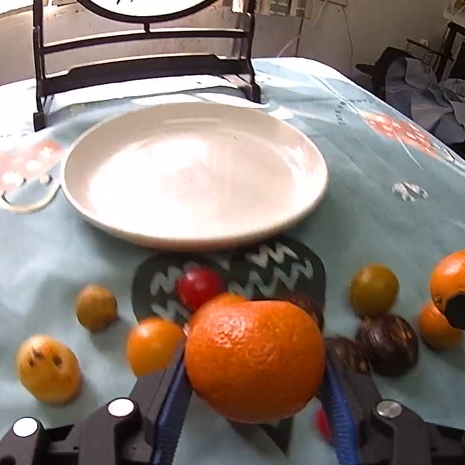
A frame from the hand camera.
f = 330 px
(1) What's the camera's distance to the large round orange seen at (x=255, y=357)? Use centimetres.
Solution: Around 8.7 cm.
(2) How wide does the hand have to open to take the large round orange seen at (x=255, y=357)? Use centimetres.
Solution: Around 4.2 cm.
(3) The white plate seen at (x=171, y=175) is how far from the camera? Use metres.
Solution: Around 0.315 m.
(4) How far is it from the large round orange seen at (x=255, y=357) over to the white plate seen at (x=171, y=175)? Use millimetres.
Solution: Around 267 mm.
